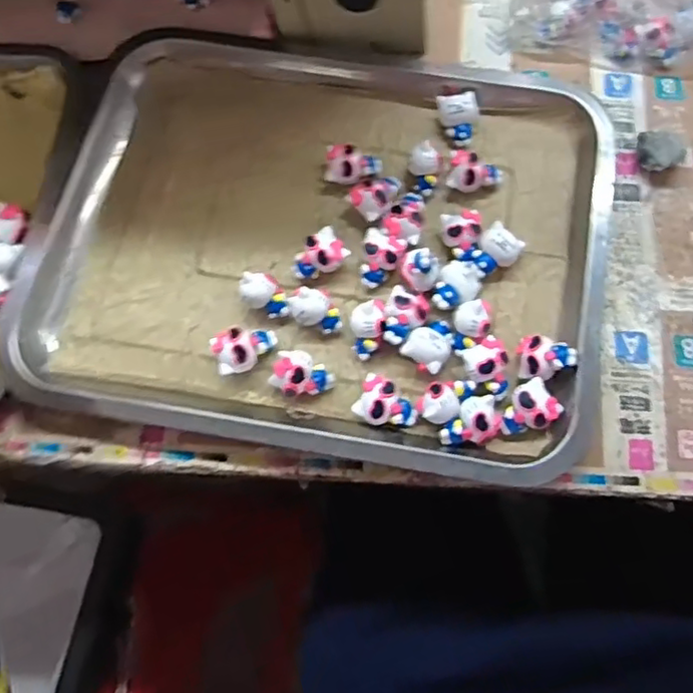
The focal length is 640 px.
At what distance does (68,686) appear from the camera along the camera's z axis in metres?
0.563

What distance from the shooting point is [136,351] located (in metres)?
0.420

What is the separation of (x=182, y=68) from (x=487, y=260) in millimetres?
256

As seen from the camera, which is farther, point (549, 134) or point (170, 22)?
point (170, 22)

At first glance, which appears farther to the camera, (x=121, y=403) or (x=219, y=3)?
(x=219, y=3)

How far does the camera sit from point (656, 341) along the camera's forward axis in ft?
1.246

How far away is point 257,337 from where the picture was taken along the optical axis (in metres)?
0.399

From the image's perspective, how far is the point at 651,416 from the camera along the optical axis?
0.370 metres

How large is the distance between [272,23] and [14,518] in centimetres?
49.4

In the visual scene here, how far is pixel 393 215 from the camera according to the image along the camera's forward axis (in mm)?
401

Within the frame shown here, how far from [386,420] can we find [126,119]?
10.65 inches

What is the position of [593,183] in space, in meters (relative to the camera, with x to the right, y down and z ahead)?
(0.159, -0.105, 0.390)

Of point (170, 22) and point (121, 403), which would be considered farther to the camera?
point (170, 22)

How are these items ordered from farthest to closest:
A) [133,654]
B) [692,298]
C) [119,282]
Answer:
[133,654], [119,282], [692,298]

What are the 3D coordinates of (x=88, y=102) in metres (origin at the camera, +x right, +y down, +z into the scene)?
(-0.173, -0.167, 0.448)

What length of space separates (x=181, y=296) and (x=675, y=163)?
1.093 ft

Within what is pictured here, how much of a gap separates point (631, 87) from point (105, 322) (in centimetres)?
38.8

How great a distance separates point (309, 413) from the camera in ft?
1.302

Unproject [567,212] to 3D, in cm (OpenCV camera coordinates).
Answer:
(14.4, -8.8, 39.9)

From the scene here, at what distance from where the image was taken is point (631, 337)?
1.256ft

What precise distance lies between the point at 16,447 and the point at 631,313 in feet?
1.238

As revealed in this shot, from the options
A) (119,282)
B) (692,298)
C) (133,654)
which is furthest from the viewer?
(133,654)

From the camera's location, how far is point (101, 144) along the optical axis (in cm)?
44.5
